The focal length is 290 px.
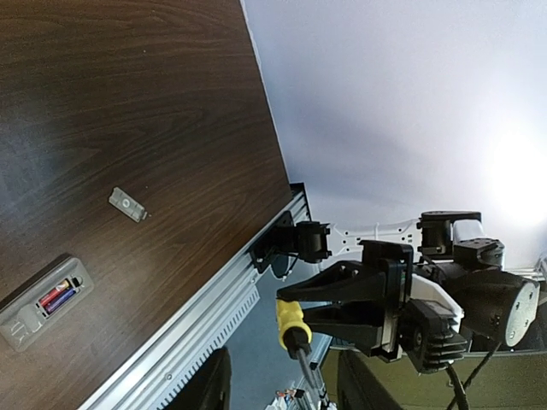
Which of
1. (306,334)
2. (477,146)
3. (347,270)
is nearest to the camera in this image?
(306,334)

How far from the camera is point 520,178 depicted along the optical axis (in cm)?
55.6

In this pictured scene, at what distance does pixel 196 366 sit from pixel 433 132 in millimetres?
721

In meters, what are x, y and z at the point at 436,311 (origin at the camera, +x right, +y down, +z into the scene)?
(0.090, 0.057, 0.144)

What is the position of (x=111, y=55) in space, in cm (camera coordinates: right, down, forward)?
(-24.6, -23.0, 32.4)

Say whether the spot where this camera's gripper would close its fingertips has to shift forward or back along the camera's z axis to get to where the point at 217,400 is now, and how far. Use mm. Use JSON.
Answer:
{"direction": "back", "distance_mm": 18}

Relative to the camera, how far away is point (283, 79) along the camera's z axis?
2.350ft

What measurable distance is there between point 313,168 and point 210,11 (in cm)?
49.0

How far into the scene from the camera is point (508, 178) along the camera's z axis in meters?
0.572

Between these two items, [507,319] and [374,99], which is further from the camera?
[374,99]

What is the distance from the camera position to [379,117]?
2.173ft

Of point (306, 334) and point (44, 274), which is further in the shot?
point (44, 274)

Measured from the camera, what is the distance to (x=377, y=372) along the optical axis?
8.057 ft

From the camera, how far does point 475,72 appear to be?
0.512 m

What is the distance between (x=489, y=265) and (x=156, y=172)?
0.455m

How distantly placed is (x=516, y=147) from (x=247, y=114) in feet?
2.186

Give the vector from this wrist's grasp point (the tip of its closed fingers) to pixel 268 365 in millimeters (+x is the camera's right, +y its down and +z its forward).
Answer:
(-32, 316, 544)

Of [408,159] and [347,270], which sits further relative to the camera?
[408,159]

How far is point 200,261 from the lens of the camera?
480mm

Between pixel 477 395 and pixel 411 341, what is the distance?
2896mm

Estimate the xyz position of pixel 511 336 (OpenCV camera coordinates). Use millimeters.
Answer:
(189, 102, 170)

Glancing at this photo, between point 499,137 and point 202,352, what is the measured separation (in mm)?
801

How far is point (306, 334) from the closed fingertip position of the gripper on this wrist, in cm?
6.2

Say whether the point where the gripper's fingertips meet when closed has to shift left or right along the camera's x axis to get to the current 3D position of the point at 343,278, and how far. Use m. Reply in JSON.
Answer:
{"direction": "right", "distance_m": 0.050}

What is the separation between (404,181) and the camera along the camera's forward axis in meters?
0.703

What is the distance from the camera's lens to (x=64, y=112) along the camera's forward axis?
27.3 centimetres

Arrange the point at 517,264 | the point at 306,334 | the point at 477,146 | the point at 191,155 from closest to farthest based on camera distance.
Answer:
1. the point at 306,334
2. the point at 191,155
3. the point at 477,146
4. the point at 517,264
